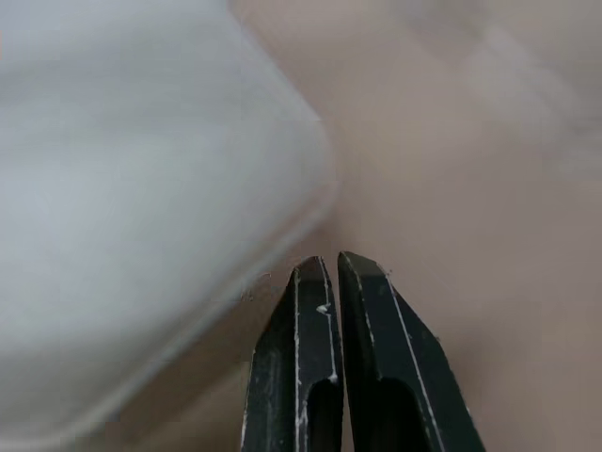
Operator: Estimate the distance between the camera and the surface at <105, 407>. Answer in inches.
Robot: 2.7
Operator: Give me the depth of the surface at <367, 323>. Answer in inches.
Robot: 2.6
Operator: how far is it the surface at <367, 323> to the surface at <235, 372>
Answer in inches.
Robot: 1.2
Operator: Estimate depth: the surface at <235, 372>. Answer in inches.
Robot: 3.0
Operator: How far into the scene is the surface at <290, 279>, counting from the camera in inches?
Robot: 3.1
